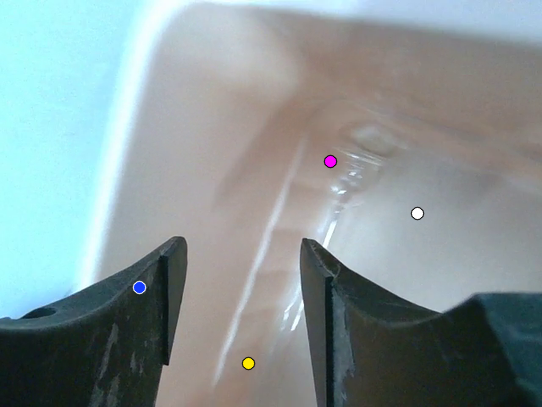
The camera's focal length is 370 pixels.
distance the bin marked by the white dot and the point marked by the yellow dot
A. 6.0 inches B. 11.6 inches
A
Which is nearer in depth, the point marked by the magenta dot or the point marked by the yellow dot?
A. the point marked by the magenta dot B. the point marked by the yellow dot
A
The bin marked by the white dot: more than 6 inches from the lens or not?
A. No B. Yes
B
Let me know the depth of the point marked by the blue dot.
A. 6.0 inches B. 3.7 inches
B
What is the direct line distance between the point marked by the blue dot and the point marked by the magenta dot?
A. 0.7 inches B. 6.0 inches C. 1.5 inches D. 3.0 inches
B
